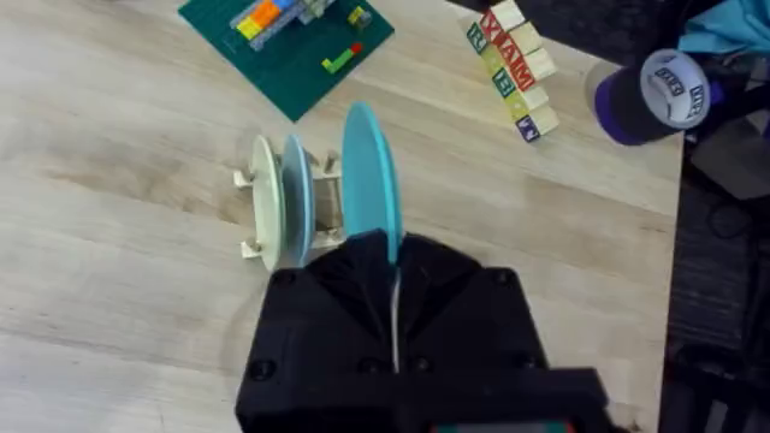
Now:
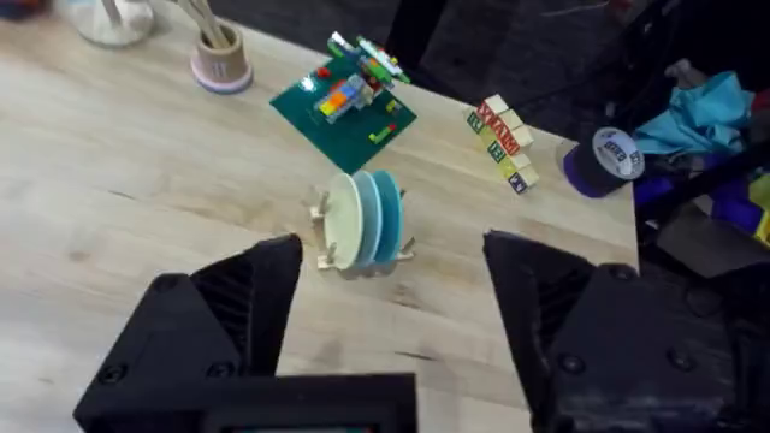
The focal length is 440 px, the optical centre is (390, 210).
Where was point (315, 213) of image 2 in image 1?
[240, 180]
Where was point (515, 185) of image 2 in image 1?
[525, 132]
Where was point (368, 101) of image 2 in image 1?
[317, 12]
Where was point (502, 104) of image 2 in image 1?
[515, 12]
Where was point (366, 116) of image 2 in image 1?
[318, 31]
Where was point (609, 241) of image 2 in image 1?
[642, 206]
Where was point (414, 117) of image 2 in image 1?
[390, 31]
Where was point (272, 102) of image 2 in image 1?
[181, 10]
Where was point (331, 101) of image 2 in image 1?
[256, 15]
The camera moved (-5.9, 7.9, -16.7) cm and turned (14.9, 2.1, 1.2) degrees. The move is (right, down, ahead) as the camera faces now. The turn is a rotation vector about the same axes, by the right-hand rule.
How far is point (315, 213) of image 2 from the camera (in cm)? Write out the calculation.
Match in image 1: (240, 180)
Lens distortion: small
With the camera's turn undone = (240, 180) rotated by (-14.9, -2.1, -1.2) degrees = (219, 299)
Parallax in x = 219 − 315 = -96 px
Pixels from centre = 219 − 390 = -171 px
Depth = (focal length × move right − pixels from centre × move ahead) / parallax = (440 × (-5.9) − (-171) × (-16.7)) / (-96) = (-2596 − 2855.7) / (-96) = -5451.7 / (-96) = 56.8 cm
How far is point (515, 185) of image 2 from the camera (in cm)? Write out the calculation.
Match in image 1: (525, 132)
Lens distortion: small
With the camera's turn undone = (525, 132) rotated by (-14.9, -2.1, -1.2) degrees = (505, 245)
Parallax in y = 245 − 185 = 60 px
Pixels from centre = 245 − 210 = 35 px
Depth = (focal length × move down − pixels from centre × move ahead) / parallax = (440 × 7.9 − 35 × (-16.7)) / 60 = (3476 − (-584.5)) / 60 = 4060.5 / 60 = 67.7 cm
